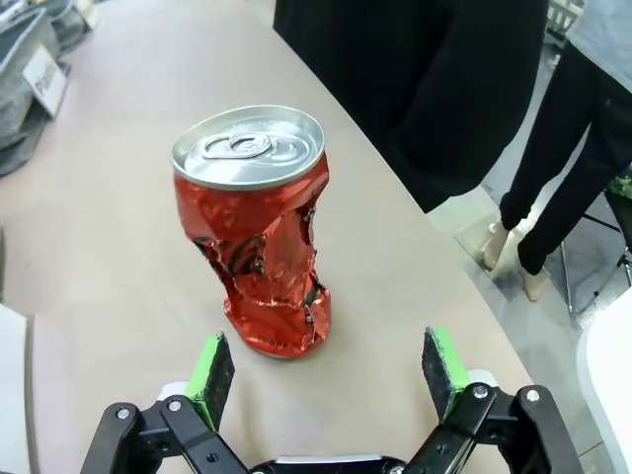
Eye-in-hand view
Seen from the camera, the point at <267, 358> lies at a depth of 19.5 centimetres.
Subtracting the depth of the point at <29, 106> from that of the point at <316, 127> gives -17.0 centimetres.
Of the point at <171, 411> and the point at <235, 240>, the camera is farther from the point at <235, 240>.
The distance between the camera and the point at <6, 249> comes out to 22.5 centimetres.
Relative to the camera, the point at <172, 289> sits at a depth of 21.7 centimetres.
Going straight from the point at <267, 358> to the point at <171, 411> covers 10.4 centimetres.
